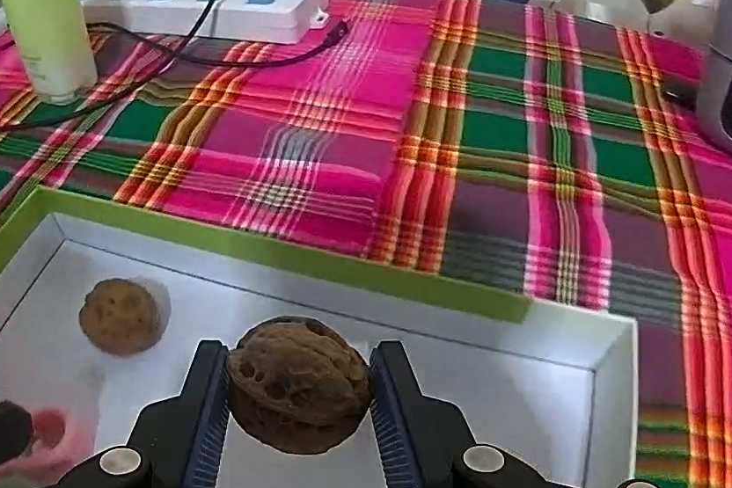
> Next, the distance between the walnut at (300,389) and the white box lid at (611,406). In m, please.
About 0.115 m.
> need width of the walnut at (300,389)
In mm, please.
I'd estimate 29 mm.
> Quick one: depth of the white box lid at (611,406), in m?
Its depth is about 0.147 m.
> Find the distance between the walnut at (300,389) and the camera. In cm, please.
Roughly 10.2 cm from the viewpoint.
